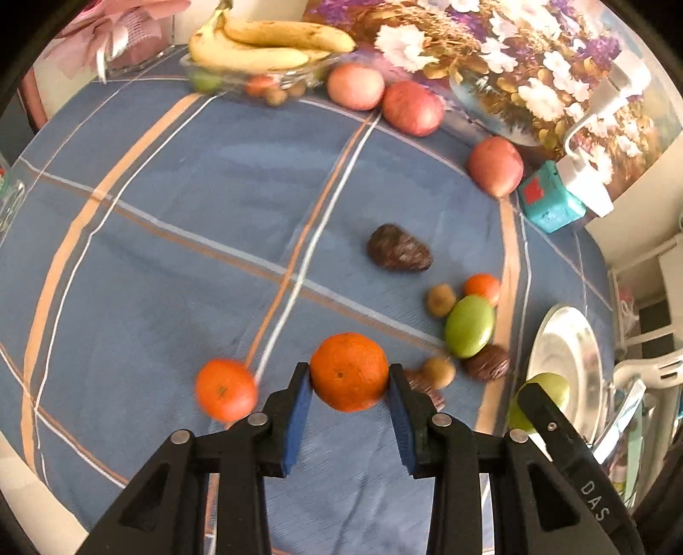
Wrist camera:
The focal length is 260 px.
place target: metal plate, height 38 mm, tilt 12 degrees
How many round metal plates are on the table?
One plate
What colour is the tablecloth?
The tablecloth is blue with white and orange stripes.
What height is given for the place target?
38 mm
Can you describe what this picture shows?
A black gripper holds an orange fruit above a table with a striped cloth, where bananas, other fruit and a metal plate are laid out near a floral picture.
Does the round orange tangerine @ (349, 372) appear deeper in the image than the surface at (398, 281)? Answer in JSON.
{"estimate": false}
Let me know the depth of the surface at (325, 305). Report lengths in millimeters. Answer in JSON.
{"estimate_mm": 192}
